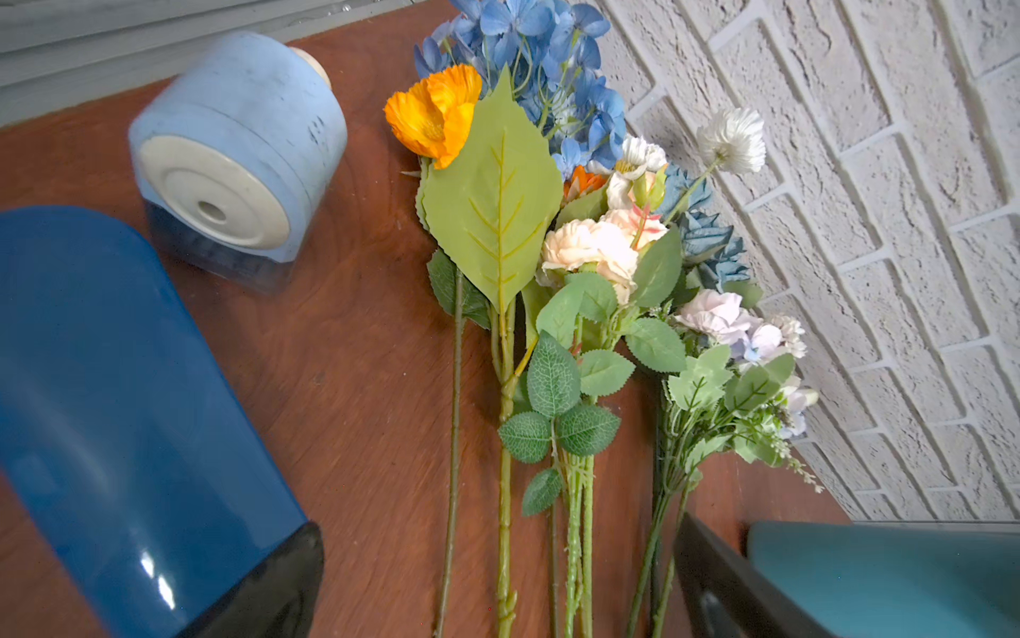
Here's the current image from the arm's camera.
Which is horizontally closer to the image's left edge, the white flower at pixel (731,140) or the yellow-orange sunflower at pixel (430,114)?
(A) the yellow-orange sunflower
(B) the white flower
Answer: A
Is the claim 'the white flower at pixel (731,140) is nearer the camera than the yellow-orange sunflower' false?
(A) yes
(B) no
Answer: A
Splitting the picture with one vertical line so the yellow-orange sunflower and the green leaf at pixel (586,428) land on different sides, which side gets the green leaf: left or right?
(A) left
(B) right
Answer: B
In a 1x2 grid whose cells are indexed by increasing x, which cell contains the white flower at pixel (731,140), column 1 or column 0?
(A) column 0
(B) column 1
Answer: B
